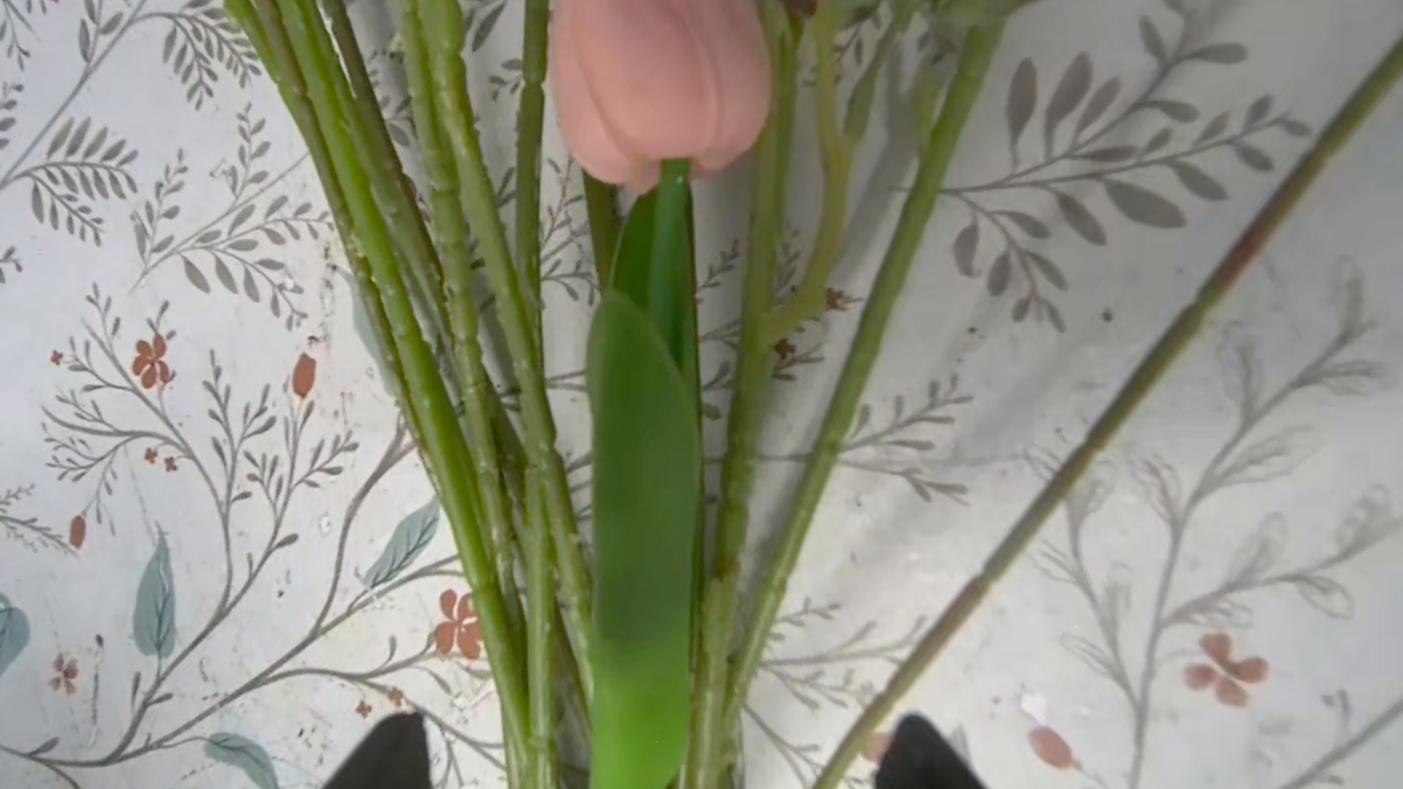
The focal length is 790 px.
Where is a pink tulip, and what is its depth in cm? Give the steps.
Pixel: (660, 42)
Edges: (551, 65), (758, 13)
Span in pixels = sqrt((758 - 551)**2 + (65 - 13)**2) = 213 px
Actual span ~ 3.3 cm
Distance = focal length * actual span / span in pixels = 790 * 3.3 / 213 = 12.2 cm
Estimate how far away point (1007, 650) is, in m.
0.15
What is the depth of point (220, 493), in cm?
20.0
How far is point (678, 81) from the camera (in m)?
0.12
